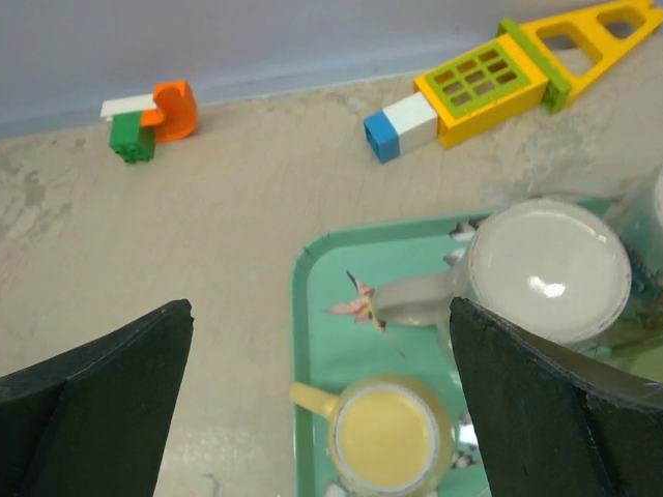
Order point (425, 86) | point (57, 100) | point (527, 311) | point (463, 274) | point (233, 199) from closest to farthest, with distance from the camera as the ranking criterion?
point (527, 311)
point (463, 274)
point (425, 86)
point (233, 199)
point (57, 100)

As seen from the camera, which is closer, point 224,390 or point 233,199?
point 224,390

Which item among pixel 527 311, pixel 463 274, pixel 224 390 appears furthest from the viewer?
pixel 224 390

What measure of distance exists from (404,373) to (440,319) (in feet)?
0.186

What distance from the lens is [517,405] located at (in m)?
0.096

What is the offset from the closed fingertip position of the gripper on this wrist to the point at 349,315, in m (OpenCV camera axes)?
(0.020, 0.026, 0.220)

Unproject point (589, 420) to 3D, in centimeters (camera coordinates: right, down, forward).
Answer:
(4.1, 2.7, 7.0)

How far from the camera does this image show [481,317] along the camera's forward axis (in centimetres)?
12.2

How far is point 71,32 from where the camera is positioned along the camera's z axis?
0.424 m

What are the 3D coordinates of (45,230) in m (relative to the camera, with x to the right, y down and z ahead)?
(-0.298, -0.019, 0.458)

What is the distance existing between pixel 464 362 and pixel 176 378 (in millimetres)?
85

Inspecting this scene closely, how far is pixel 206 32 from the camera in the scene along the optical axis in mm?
433

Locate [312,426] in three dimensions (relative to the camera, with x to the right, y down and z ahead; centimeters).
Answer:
(-1.5, 13.6, 34.1)

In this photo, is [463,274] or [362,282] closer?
[463,274]

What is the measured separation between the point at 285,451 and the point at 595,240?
10.20 inches

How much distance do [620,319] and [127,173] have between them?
0.452 metres

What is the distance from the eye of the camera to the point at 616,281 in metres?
0.211

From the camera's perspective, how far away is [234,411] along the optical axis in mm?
358

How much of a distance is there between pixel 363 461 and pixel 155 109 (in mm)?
382

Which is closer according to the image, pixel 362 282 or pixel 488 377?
pixel 488 377

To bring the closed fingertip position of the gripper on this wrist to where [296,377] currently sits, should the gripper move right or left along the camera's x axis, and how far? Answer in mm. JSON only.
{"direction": "left", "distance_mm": 22}

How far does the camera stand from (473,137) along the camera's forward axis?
1.352 ft

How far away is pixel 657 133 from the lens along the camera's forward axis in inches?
15.12

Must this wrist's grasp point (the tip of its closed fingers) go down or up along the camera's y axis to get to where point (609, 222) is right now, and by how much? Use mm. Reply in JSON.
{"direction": "up", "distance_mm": 43}

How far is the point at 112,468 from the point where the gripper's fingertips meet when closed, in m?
0.072

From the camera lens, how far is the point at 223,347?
1.245 feet

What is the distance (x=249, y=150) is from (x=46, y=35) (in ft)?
0.729
